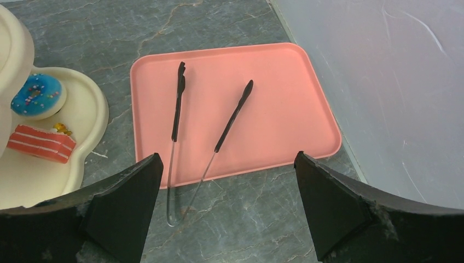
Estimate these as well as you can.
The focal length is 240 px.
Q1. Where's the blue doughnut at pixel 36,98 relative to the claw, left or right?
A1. Left

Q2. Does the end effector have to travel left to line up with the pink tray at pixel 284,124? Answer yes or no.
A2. No

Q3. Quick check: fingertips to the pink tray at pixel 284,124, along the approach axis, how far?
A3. Approx. 166 millimetres

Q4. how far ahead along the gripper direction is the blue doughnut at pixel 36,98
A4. Approx. 153 millimetres

